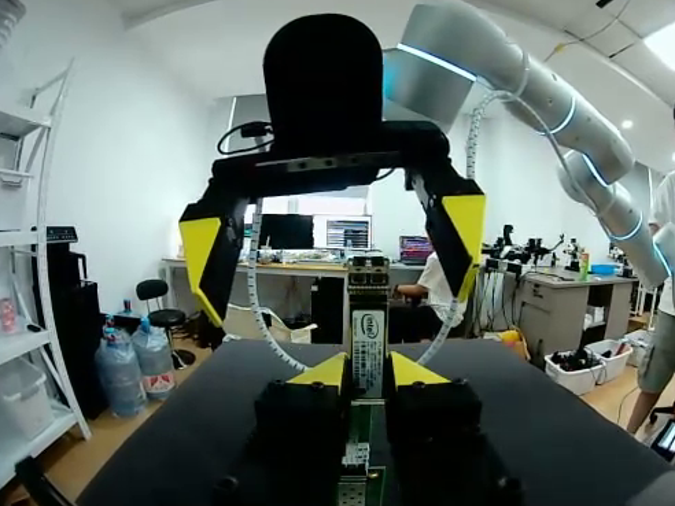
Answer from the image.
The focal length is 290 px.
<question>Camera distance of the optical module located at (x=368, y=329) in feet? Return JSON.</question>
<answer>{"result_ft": 0.3}</answer>
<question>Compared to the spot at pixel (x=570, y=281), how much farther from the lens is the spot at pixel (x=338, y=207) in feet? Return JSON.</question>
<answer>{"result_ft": 5.1}</answer>
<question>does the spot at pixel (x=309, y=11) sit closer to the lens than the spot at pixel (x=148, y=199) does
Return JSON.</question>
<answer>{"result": true}</answer>
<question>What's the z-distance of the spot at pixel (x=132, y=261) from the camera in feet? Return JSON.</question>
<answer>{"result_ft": 6.5}</answer>
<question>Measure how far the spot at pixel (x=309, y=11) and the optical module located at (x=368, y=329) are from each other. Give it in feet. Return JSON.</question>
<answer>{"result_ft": 7.2}</answer>
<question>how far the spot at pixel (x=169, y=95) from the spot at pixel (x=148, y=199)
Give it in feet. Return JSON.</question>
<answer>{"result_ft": 3.4}</answer>
